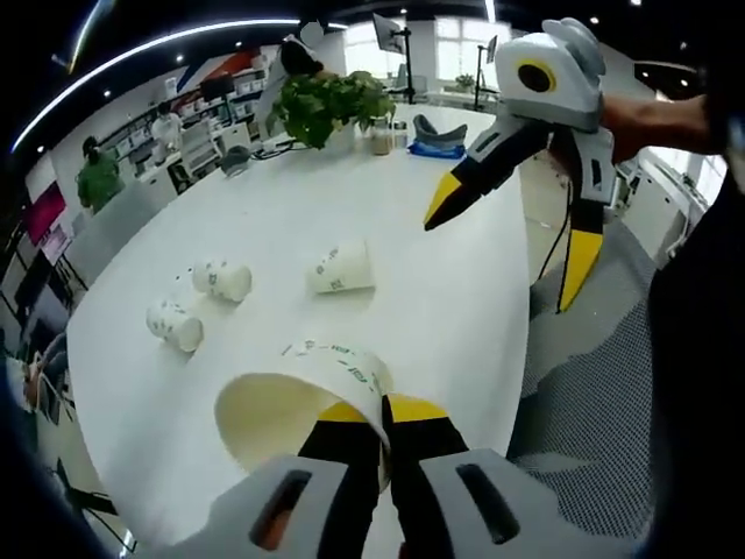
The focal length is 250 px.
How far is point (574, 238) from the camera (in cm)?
10.4
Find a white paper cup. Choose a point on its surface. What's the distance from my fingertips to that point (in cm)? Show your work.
Where the fingertips would meet: pixel (373, 374), depth: about 12.4 cm
White paper cup: pixel (345, 268), depth: about 30.2 cm
Forward = object depth - fingertip depth = 30.2 - 12.4 = 17.8 cm
Right of the fingertips: about -3.8 cm
Down from the fingertips: about -6.4 cm
Total distance = sqrt(forward^2 + right^2 + down^2) = sqrt(17.8^2 + (-3.8)^2 + (-6.4)^2) = 19.3 cm
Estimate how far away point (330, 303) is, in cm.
33.0
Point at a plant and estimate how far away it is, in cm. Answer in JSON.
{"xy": [314, 107], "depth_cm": 53.0}
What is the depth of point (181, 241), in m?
0.486
